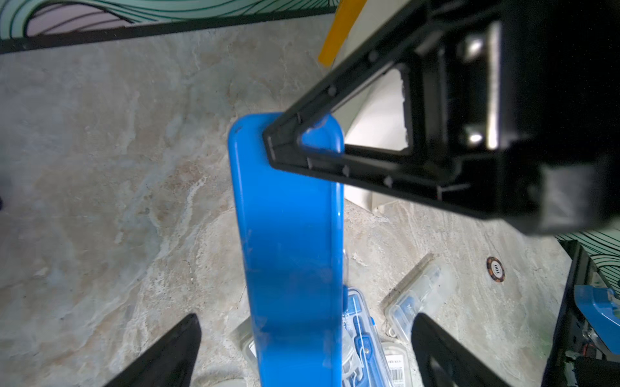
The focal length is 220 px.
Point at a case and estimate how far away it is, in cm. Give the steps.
Pixel: (288, 234)
Edge pixels: (243, 257), (343, 244)
Size in pixels = sqrt((343 - 243)**2 + (257 - 244)**2) = 101 px
Real size ~ 5.0 cm
Depth = focal length * real size / size in pixels = 220 * 5.0 / 101 = 10.9 cm
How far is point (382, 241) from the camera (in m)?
0.32
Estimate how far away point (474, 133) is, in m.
0.06
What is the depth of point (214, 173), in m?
0.26
